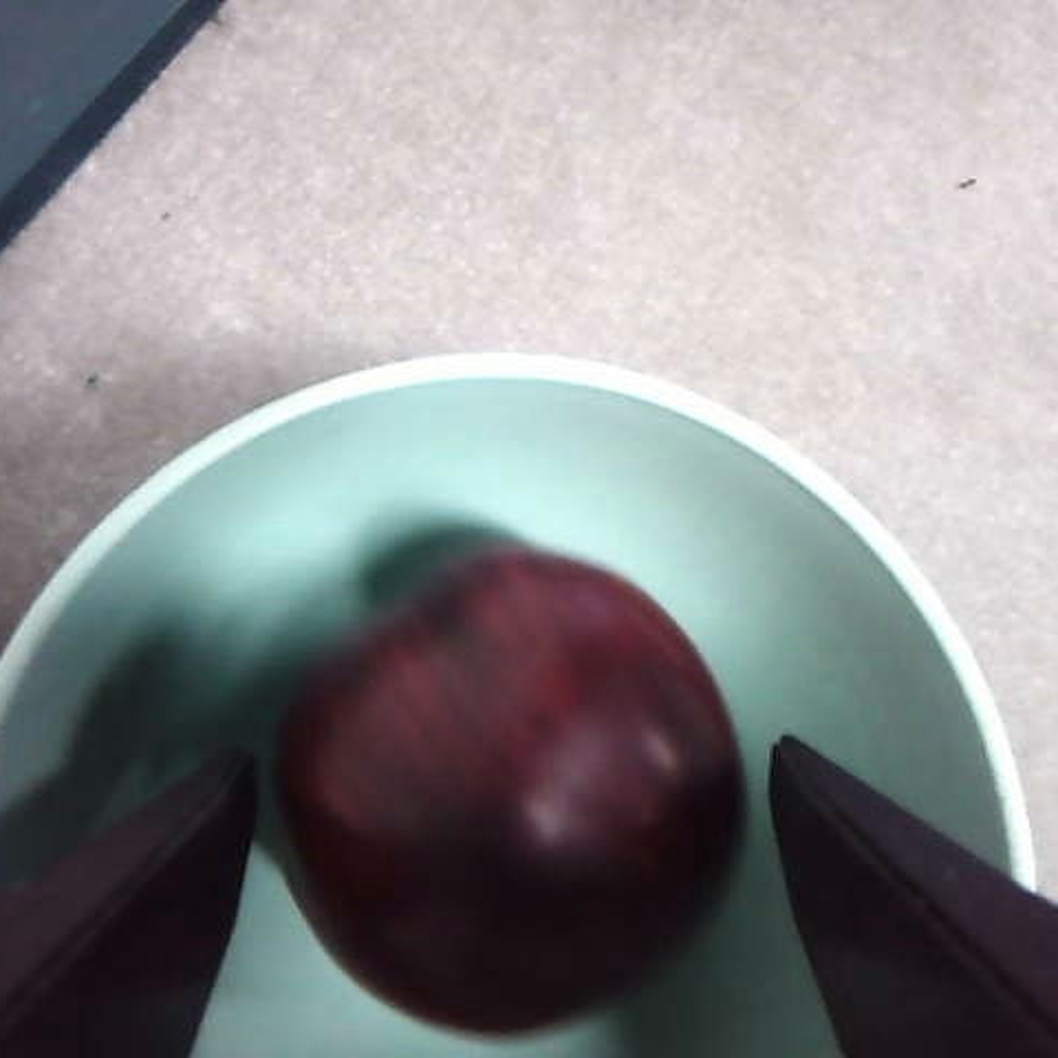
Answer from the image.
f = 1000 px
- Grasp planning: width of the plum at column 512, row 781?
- 0.054 meters
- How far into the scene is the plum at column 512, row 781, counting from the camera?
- 0.103 meters
